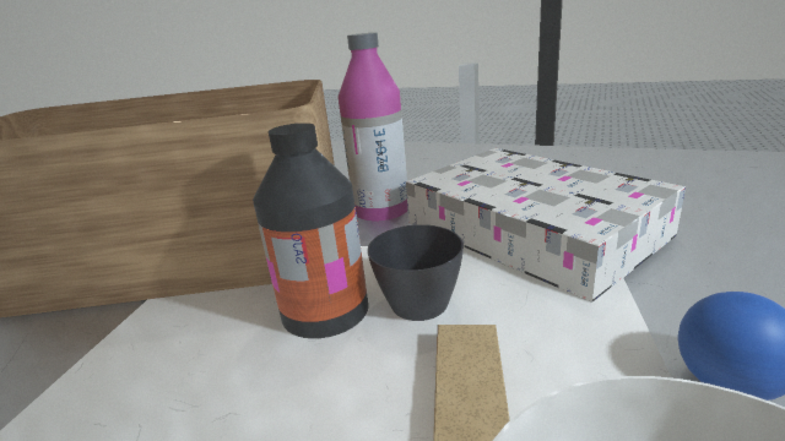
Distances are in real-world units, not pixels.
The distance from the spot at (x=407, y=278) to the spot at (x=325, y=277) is 5.5 centimetres.
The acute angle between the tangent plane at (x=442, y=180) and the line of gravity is 90°.
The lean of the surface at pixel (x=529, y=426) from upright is 3°.
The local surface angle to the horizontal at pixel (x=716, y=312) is 37°.
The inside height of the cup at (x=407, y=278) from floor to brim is 4.9 centimetres.
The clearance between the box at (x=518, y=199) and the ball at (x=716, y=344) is 6.5 centimetres.
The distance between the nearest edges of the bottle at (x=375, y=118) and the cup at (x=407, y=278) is 12.8 centimetres.
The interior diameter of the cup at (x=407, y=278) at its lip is 6.7 centimetres.
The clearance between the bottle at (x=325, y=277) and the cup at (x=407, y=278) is 0.5 centimetres.
